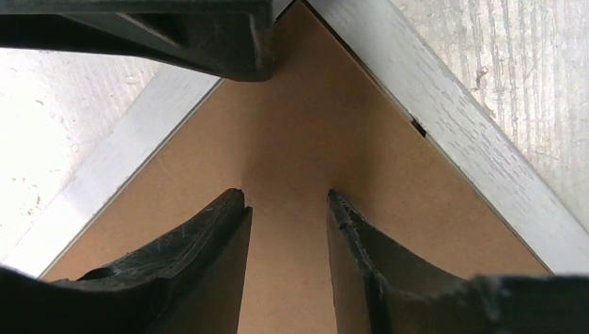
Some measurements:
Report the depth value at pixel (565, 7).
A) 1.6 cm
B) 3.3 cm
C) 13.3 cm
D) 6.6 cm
C
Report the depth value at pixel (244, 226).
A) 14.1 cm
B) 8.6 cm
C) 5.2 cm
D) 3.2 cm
A
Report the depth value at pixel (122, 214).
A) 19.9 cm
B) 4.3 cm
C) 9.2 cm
A
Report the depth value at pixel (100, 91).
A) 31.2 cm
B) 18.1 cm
B
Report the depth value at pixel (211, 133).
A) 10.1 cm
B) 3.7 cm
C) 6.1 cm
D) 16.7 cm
D
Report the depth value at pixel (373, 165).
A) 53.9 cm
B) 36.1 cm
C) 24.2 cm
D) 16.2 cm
D
